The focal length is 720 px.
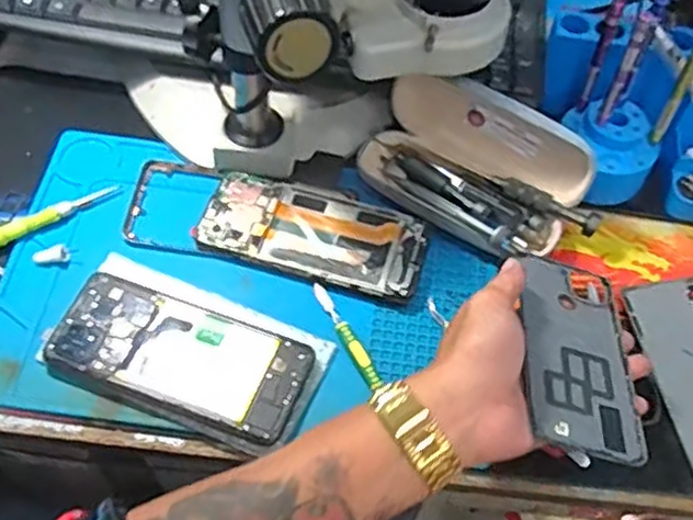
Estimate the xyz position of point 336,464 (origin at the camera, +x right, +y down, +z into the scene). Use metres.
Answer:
(-0.005, 0.104, 0.348)

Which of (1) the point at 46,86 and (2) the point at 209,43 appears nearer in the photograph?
(2) the point at 209,43

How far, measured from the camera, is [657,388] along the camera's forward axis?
46.9cm

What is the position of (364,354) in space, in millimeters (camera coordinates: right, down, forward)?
(12, 66, 471)

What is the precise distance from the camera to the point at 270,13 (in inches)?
16.40

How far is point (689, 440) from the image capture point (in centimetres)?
45.2

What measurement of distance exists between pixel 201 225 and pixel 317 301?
0.334ft

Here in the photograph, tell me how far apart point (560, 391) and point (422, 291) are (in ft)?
0.432

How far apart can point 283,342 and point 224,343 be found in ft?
0.126

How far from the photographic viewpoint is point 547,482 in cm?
44.1

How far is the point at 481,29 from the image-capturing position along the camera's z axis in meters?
0.506

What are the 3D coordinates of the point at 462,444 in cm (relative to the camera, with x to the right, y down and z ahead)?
(6.1, 9.8, 36.4)

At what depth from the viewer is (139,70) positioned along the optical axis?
23.81 inches

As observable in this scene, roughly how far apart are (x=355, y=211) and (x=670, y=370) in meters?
0.248

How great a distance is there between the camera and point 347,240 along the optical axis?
52.5 centimetres

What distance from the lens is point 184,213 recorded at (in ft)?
1.759

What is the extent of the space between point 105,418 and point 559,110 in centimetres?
41.0

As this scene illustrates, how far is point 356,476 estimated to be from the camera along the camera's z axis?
13.76 inches

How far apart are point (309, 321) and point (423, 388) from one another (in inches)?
5.32
